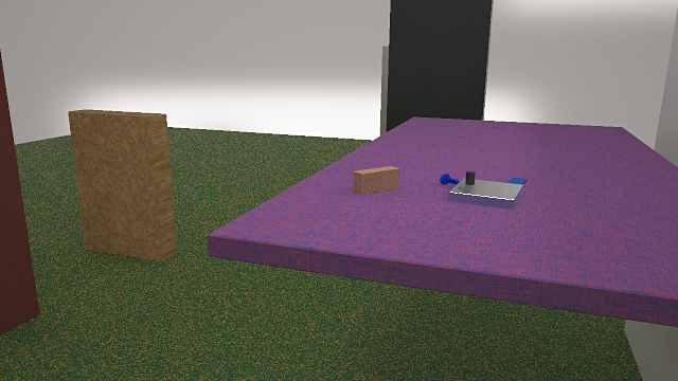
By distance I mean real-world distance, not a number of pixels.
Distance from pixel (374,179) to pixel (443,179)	13 cm
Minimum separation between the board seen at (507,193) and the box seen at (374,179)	9 cm
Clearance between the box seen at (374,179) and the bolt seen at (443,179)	8 cm
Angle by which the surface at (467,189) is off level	3°
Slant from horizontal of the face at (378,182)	90°
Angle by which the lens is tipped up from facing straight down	75°
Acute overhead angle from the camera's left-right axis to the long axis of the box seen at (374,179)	34°
